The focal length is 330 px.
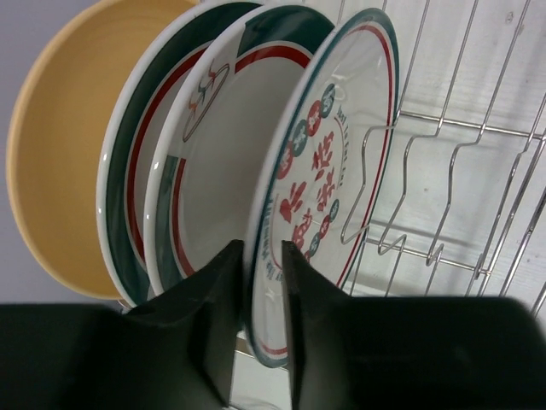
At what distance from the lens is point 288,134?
0.131 m

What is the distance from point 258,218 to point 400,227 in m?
0.208

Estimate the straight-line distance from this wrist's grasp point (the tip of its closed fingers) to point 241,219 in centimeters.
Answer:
4.4

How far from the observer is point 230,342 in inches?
4.13

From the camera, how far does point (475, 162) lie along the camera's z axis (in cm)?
26.5

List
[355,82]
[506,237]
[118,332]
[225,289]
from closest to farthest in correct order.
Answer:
[118,332], [225,289], [355,82], [506,237]

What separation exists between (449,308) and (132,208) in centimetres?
14.3

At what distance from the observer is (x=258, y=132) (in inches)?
7.15

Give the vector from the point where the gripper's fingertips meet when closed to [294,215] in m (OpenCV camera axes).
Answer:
(0.016, -0.013, 0.031)

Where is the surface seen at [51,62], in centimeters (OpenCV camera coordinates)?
(-9.7, -6.3, 14.2)

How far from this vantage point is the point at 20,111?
0.452 ft

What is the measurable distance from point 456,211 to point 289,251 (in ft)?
0.703

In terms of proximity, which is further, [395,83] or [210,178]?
[395,83]

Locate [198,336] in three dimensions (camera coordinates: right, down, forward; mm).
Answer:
(-14, 23, 61)

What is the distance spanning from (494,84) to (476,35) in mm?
38

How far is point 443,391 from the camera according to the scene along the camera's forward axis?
29 mm

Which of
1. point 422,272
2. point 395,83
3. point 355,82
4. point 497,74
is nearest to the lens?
point 355,82

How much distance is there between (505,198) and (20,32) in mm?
413

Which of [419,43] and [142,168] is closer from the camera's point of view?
[142,168]

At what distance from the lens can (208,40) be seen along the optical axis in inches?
6.00

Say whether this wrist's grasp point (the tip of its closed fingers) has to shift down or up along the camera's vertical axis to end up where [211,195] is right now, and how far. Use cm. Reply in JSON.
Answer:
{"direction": "up", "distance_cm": 2.4}

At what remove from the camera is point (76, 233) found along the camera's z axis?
0.180 meters

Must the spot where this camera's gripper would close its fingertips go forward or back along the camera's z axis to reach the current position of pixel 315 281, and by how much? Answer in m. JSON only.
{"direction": "back", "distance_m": 0.055}

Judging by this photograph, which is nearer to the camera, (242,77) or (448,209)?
(242,77)

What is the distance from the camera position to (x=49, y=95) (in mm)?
148

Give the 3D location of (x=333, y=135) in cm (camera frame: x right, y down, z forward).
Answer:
(3.4, -4.3, 19.3)

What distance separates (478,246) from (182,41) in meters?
0.274
